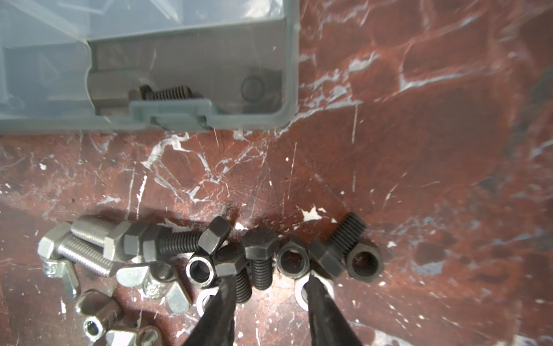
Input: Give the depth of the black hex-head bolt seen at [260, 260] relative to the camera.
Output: Around 11.9cm.
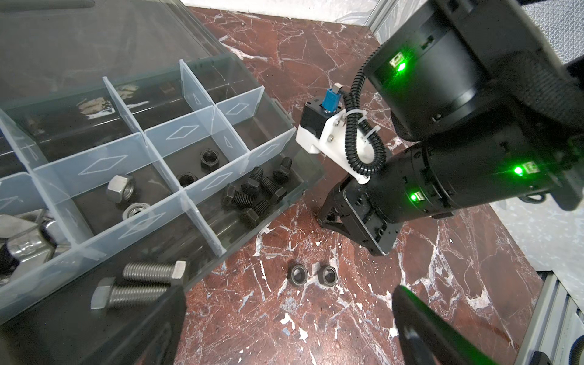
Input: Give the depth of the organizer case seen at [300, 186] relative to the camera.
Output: Around 23.3cm.
